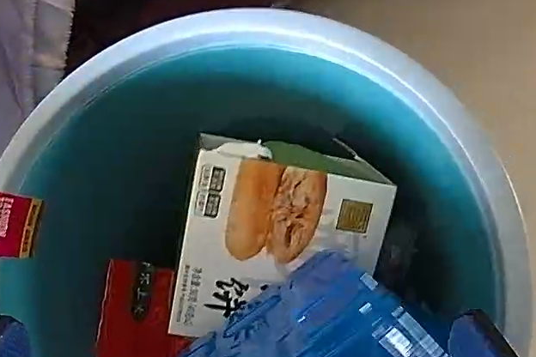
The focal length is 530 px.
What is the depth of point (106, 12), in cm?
44.5
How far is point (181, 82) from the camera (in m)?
0.237
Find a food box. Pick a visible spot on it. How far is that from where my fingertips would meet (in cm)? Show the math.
Where the fingertips would meet: at (245, 321), depth ~ 12.9 cm
Food box: at (264, 204), depth ~ 23.9 cm
Forward = object depth - fingertip depth = 23.9 - 12.9 = 11.0 cm
Right of the fingertips ~ 1.0 cm
Down from the fingertips ~ -2.4 cm
Distance = sqrt(forward**2 + right**2 + down**2) = sqrt(11.0**2 + 1.0**2 + (-2.4)**2) = 11.3 cm
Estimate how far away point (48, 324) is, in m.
0.245
